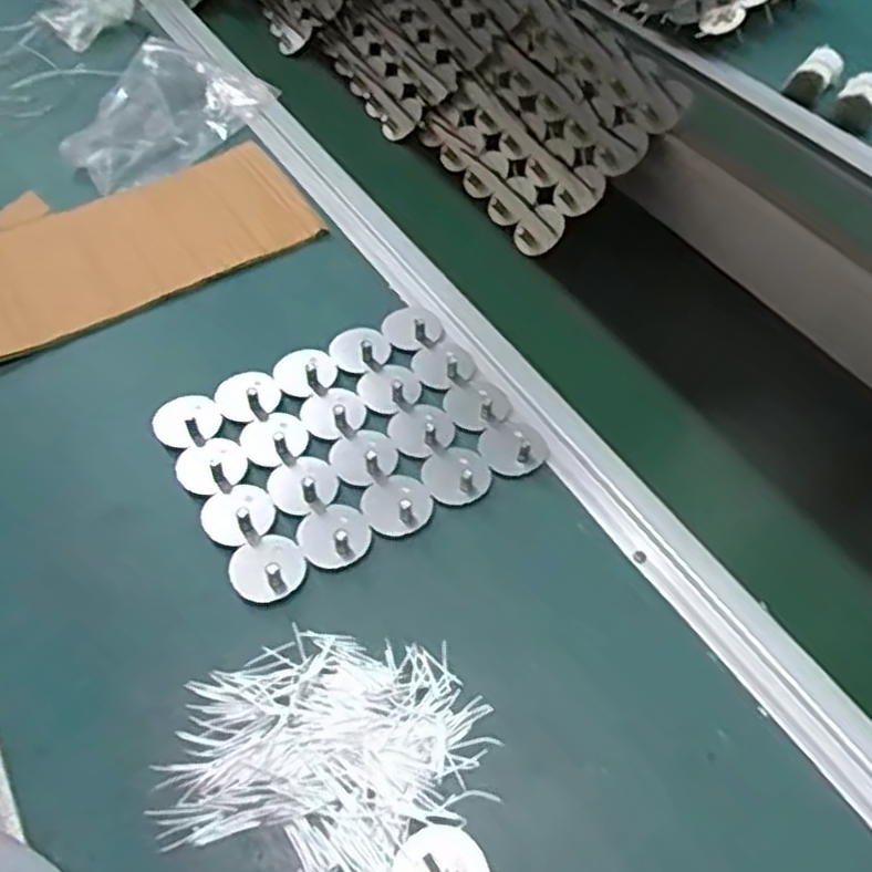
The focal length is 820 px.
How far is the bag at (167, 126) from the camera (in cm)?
77.2
